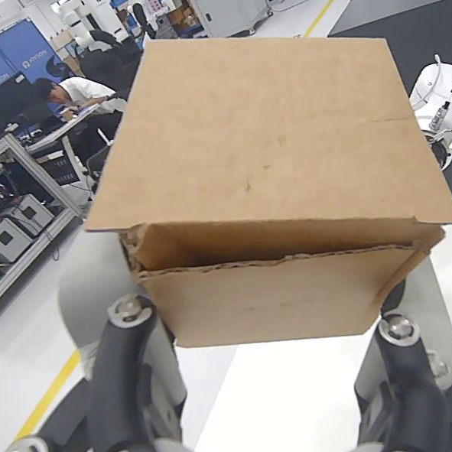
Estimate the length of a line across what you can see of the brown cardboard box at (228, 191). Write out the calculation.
Actual span ≈ 8.3 cm
Edge pixels: (95, 197), (447, 183)
Span in pixels = √((447 − 95)² + (197 − 183)²) = 352 px
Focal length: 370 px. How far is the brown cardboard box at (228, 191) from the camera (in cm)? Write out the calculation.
Distance = focal length × actual span ÷ span in pixels = 370 × 8.3 ÷ 352 = 8.7 cm
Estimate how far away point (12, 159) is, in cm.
296.7
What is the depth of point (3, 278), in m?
2.651
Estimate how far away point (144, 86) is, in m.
0.106
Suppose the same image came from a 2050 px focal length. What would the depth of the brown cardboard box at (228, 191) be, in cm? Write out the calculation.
Distance = focal length × actual span ÷ span in pixels = 2050 × 8.3 ÷ 352 = 48.3 cm
